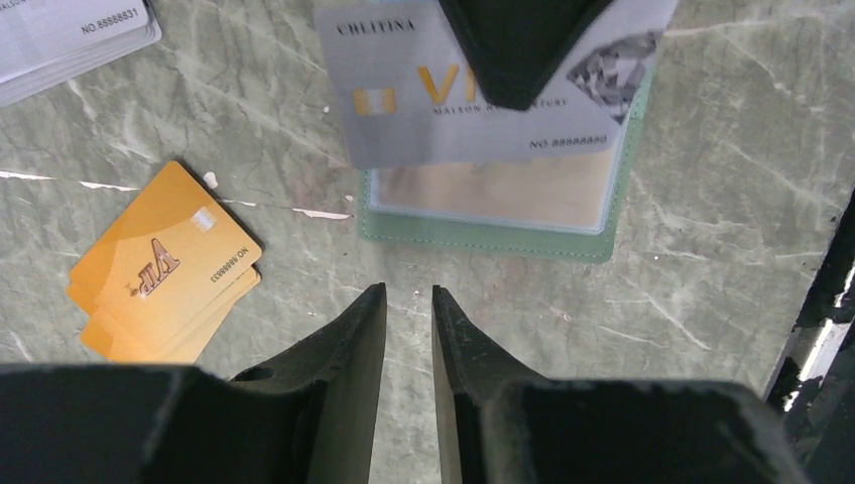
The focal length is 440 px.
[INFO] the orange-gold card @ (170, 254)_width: 5.4 cm
